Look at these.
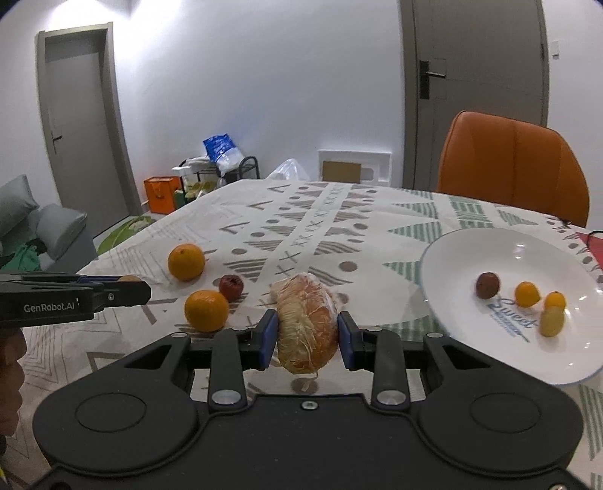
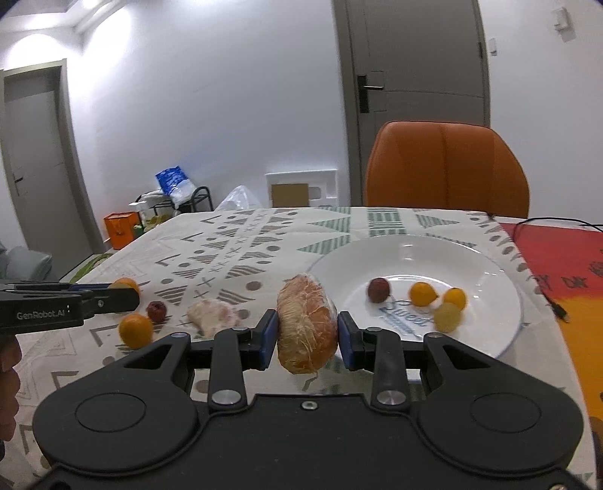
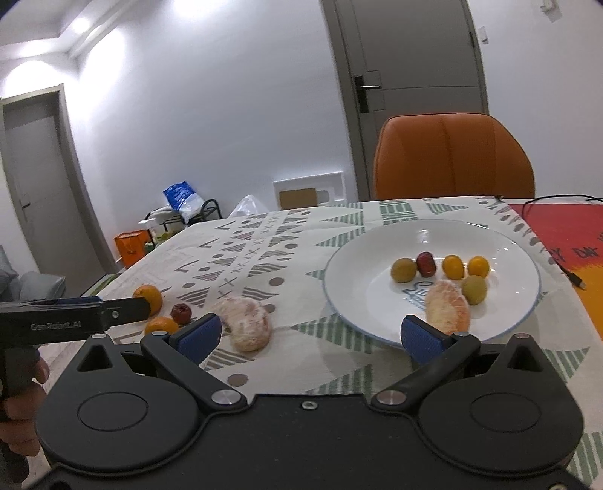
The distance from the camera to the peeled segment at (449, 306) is 0.7 feet.
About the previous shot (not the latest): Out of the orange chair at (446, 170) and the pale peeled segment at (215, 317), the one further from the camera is the orange chair.
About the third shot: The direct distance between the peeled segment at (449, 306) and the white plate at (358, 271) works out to 0.3 feet.
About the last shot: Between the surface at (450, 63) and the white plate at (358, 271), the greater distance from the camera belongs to the surface at (450, 63).
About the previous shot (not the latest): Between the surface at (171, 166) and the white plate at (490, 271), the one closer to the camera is the white plate at (490, 271).
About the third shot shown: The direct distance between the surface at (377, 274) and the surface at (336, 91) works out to 5.0 feet.
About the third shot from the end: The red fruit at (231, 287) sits 0.8 feet from the camera.
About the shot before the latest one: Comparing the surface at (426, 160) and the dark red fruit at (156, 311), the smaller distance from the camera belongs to the dark red fruit at (156, 311).
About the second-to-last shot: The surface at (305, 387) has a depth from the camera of 0.6 feet.
